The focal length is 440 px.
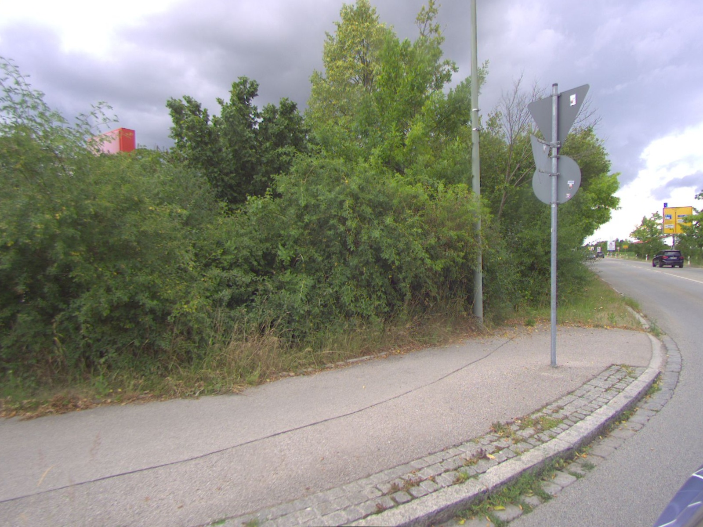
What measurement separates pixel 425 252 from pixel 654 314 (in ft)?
24.7

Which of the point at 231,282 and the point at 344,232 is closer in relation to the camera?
the point at 231,282

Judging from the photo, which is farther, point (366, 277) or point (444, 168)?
point (444, 168)

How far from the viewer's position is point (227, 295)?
5537mm

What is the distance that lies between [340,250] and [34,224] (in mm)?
3611

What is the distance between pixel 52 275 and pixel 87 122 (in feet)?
5.02

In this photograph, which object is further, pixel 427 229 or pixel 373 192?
pixel 427 229

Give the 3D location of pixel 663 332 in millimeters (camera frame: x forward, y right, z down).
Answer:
(7939, 5718, 1212)

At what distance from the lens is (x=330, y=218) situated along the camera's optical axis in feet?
21.6

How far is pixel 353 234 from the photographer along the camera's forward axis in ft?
20.0

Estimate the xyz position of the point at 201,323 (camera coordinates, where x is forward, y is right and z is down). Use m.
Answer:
(4.79, -1.63, 0.63)

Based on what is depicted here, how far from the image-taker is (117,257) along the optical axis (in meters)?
4.45

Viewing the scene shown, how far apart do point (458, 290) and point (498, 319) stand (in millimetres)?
1161

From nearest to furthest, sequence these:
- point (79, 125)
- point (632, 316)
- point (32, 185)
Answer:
point (32, 185) < point (79, 125) < point (632, 316)

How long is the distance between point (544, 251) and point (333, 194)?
6.58 meters

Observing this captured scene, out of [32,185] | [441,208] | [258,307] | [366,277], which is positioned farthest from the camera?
[441,208]

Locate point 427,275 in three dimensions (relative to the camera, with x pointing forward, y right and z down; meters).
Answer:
(6.61, 1.15, 0.17)

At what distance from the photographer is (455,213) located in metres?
7.66

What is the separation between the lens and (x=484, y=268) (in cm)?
847

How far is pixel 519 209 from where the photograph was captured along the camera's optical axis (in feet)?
38.5

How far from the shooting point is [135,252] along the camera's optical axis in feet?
15.4

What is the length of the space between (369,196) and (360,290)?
1.41 meters

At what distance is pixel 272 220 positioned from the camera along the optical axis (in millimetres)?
6801
